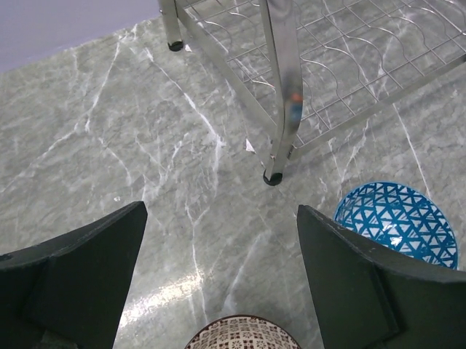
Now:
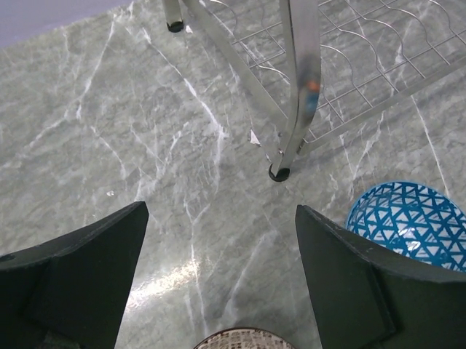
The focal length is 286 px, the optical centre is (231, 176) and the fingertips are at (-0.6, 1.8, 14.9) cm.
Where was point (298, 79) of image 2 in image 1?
[283, 92]
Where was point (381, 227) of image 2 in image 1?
[368, 225]
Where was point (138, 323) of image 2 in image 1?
[144, 317]
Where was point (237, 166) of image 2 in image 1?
[234, 172]
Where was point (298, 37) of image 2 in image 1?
[280, 56]
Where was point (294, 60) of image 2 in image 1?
[278, 76]
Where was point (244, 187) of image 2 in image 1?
[240, 191]
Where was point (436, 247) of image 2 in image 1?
[418, 242]
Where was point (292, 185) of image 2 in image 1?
[285, 188]
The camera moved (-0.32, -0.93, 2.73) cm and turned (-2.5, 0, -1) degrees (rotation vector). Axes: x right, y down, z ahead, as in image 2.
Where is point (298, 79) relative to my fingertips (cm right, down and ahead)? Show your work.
In image 1: (283, 92)
Lens distortion: small
Corrected for the turn = (283, 92) rotated by (2.5, 0, 1) degrees = (285, 79)
Shift in x = 285 − 298 = -13 px
Pixels from centre = 285 − 231 = 54 px
Depth = (focal length × move right − pixels from centre × move ahead) / shift = (286 × (-0.32) − 54 × 2.73) / (-13) = (-91.52 − 147.42) / (-13) = -238.94 / (-13) = 18.4 cm
Right of the camera = (x − centre x) × depth / focal length = (298 − 231) × 18.4 / 286 = 4.3 cm
Down from the camera = (y − centre y) × depth / focal length = (79 − 176) × 18.4 / 286 = -6.2 cm
Offset = (right, down, depth) − fingertips = (4.3, -6.2, 18.4) − (-0.6, 1.8, 14.9) = (4.9, -8.0, 3.5) cm
Between the fingers? no
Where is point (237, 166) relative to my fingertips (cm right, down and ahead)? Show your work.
In image 1: (234, 172)
Lens distortion: small
Corrected for the turn = (234, 172) rotated by (2.5, 0, 1) degrees = (234, 160)
Shift in y = 160 − 166 = -6 px, too small to triangulate
Depth ≈ 33.1 cm
Right of the camera = (x − centre x) × depth / focal length = (237 − 231) × 33.1 / 286 = 0.7 cm
Down from the camera = (y − centre y) × depth / focal length = (166 − 176) × 33.1 / 286 = -1.2 cm
Offset = (right, down, depth) − fingertips = (0.7, -1.2, 33.1) − (-0.6, 1.8, 14.9) = (1.3, -3.0, 18.2) cm
Between the fingers? no
